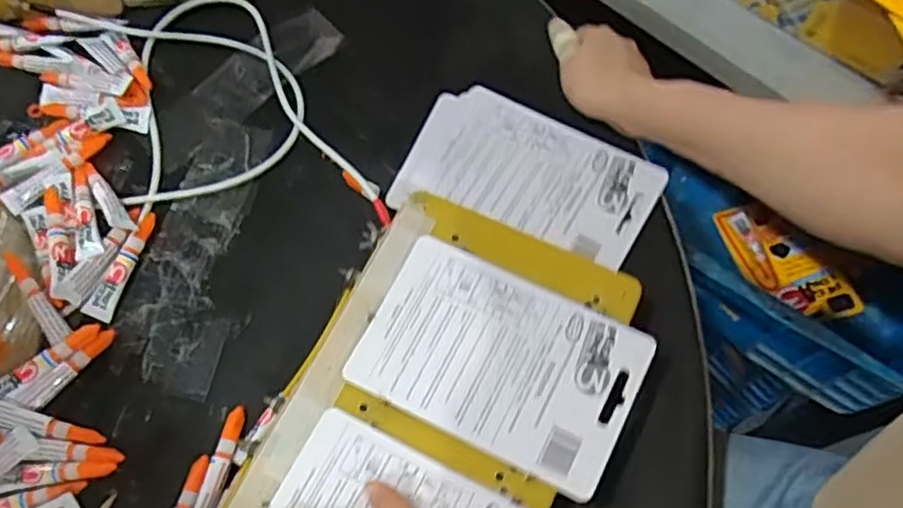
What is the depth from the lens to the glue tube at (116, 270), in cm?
49.9
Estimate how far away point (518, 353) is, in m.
0.422
